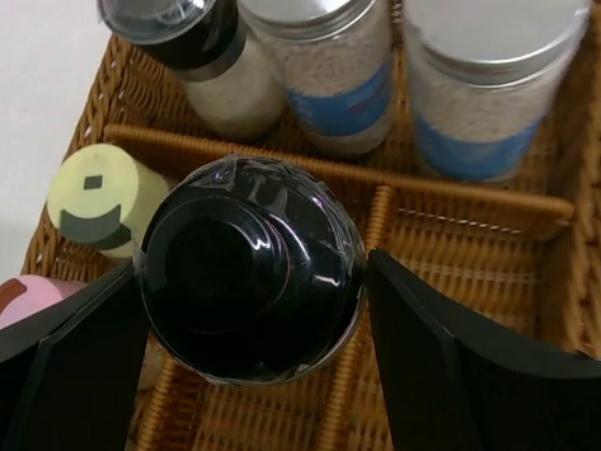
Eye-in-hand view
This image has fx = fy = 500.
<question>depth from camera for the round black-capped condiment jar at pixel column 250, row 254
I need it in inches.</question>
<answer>4.2in</answer>
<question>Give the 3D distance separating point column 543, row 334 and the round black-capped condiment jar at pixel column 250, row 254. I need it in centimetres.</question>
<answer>19.9cm</answer>
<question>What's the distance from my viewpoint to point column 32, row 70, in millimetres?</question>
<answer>397mm</answer>
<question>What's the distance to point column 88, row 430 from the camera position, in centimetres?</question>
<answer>7.8cm</answer>
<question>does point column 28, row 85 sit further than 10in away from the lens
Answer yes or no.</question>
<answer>yes</answer>
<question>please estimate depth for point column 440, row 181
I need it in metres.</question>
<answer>0.246m</answer>
